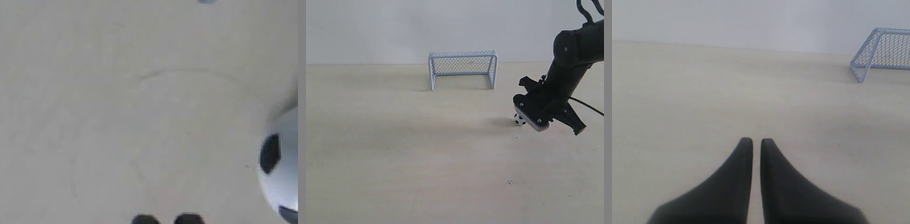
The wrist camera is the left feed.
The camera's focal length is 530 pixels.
Q: Camera-to-spot at pixel (118,12) range?
A. 6.6cm
B. 13.0cm
A: B
Q: Would you say the spot at pixel (226,96) lies more than 34cm from where the camera is?
A. No
B. Yes
A: A
Q: Estimate the distance between the camera and the spot at pixel (105,174).
A. 14.8cm
B. 26.0cm
C. 45.7cm
A: A
Q: I want to know how far the spot at pixel (138,49) is from the camera.
A. 115.5cm
B. 27.6cm
C. 56.4cm
D. 13.5cm
A: D
Q: How far back from the lens is the spot at pixel (201,98)?
A. 10.0cm
B. 7.0cm
C. 14.3cm
A: C
Q: how far is it the spot at pixel (207,116) to the spot at pixel (127,202)
A. 3.4cm
B. 5.1cm
A: A
Q: At what distance from the camera does the spot at pixel (207,116) appear?
A. 14.6cm
B. 43.8cm
C. 8.4cm
D. 25.3cm
A: A
Q: distance from camera to the spot at pixel (127,202)?
A. 7.8cm
B. 15.3cm
C. 3.9cm
A: B
